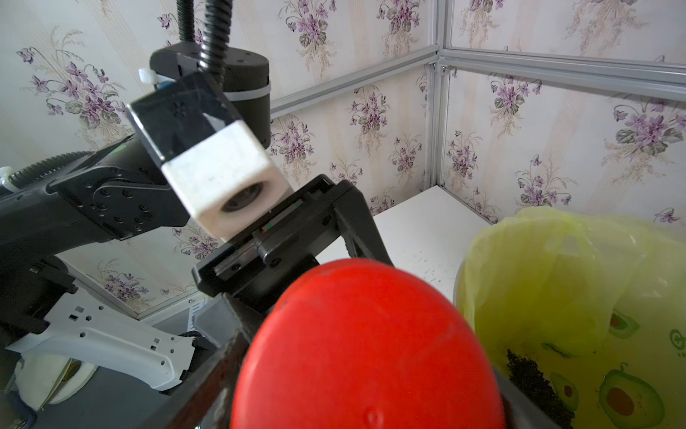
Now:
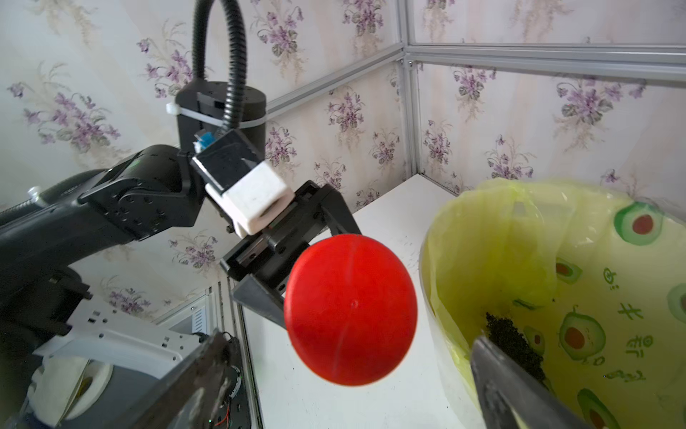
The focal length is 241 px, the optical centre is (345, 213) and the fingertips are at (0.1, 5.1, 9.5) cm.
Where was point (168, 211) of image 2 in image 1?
[153, 208]
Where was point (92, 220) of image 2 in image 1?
[63, 213]
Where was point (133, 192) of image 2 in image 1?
[111, 184]
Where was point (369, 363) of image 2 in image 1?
out of view
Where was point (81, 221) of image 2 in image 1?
[51, 213]
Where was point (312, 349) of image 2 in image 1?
out of view
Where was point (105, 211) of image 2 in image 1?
[79, 203]
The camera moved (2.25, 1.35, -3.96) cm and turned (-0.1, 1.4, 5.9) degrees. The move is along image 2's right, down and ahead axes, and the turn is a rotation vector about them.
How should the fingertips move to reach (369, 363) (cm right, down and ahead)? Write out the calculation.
Same point in image 1: out of view, so can't triangulate
Depth by eye ≈ 10.7 cm
Right of the camera ≈ 1.1 cm
Down from the camera ≈ 6.2 cm
From the fingertips = (right, down, depth) - fingertips = (1.1, 6.2, 10.7) - (0.1, 5.1, 9.5) = (1.0, 1.1, 1.2) cm
Would closing now pinch that exact spot? maybe
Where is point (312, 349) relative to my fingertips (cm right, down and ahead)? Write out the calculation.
Same point in image 1: out of view, so can't triangulate
Depth by eye ≈ 10.7 cm
Right of the camera ≈ -1.5 cm
Down from the camera ≈ 5.6 cm
From the fingertips = (right, down, depth) - fingertips = (-1.5, 5.6, 10.7) - (0.1, 5.1, 9.5) = (-1.6, 0.5, 1.2) cm
Would closing now pinch that exact spot? maybe
